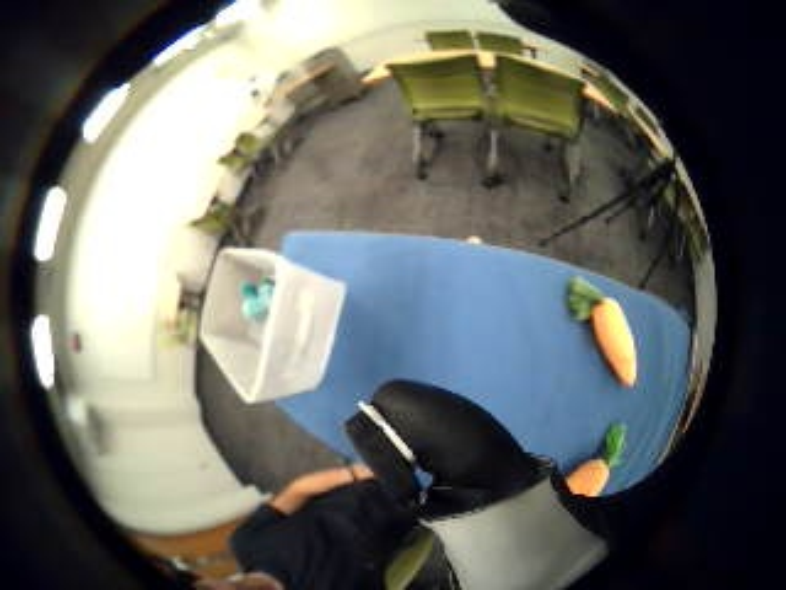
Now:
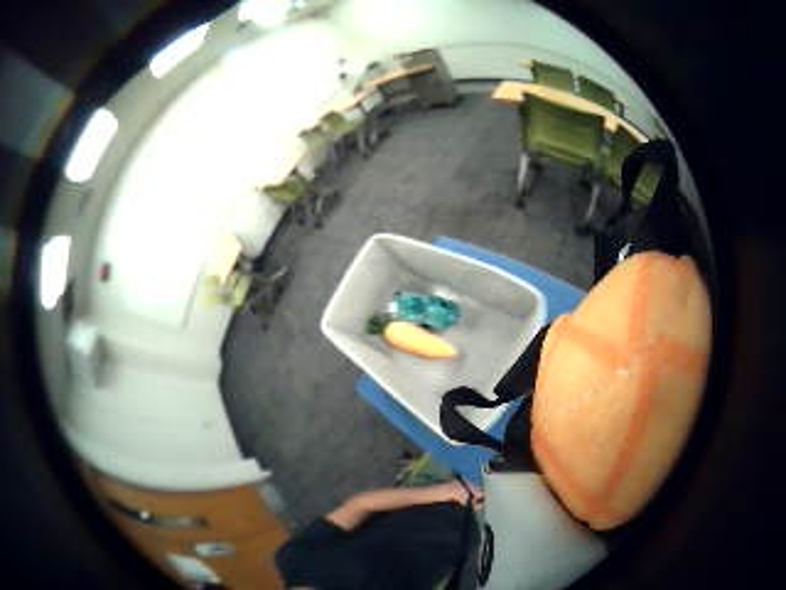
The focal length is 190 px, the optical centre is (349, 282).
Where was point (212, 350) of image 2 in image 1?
[185, 392]
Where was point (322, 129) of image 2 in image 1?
[239, 150]
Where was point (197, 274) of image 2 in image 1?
[153, 323]
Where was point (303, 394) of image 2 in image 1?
[271, 409]
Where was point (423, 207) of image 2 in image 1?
[336, 203]
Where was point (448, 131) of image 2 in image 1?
[353, 125]
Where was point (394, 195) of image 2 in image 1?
[309, 199]
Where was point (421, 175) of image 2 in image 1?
[331, 174]
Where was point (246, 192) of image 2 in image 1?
[178, 231]
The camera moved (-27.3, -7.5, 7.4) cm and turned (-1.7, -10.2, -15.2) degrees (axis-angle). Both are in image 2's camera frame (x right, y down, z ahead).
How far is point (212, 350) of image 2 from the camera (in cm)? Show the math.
Match in image 1: (185, 392)
Lens distortion: too large to triangulate
Depth ≈ 233.2 cm
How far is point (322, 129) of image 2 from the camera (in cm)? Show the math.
Match in image 1: (239, 150)
Lens distortion: too large to triangulate
Depth ≈ 219.9 cm
